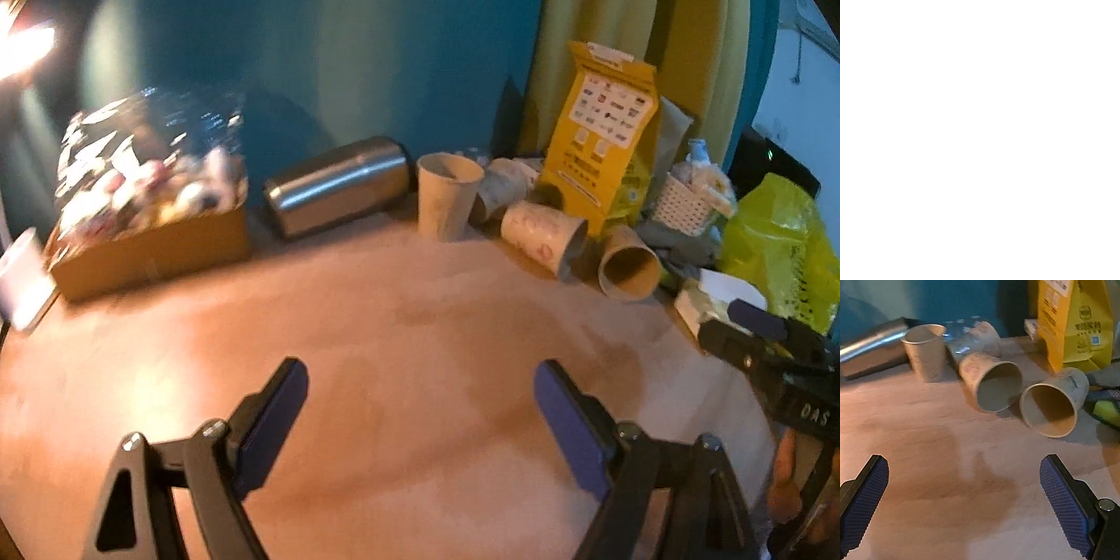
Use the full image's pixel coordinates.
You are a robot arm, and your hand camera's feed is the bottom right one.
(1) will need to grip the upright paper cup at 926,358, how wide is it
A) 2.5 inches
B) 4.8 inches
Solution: A)
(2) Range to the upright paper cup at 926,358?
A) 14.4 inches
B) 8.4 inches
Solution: A)
